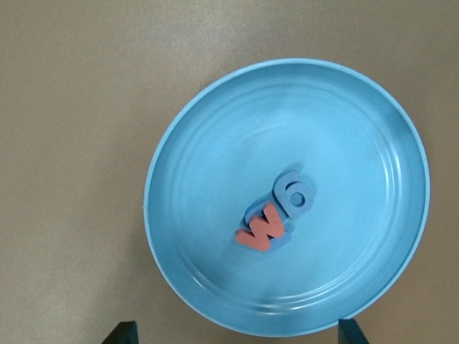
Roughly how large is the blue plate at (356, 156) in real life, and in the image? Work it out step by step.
Physical size ≈ 19.5 cm
Opposite edges: (184, 300), (390, 94)
Size in the image = √((390 - 184)² + (300 - 94)²) = 291 px
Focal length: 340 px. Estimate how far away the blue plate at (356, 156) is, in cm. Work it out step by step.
Depth = focal length × physical size / size in the image = 340 × 19.5 / 291 = 22.8 cm
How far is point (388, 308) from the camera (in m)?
0.295
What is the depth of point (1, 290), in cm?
24.3
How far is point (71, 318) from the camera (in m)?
0.257
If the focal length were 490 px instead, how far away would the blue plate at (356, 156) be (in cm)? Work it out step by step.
Depth = focal length × physical size / size in the image = 490 × 19.5 / 291 = 32.8 cm
